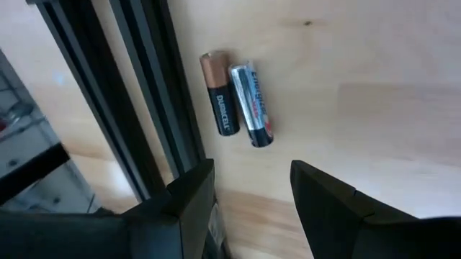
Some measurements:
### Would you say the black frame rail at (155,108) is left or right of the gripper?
left

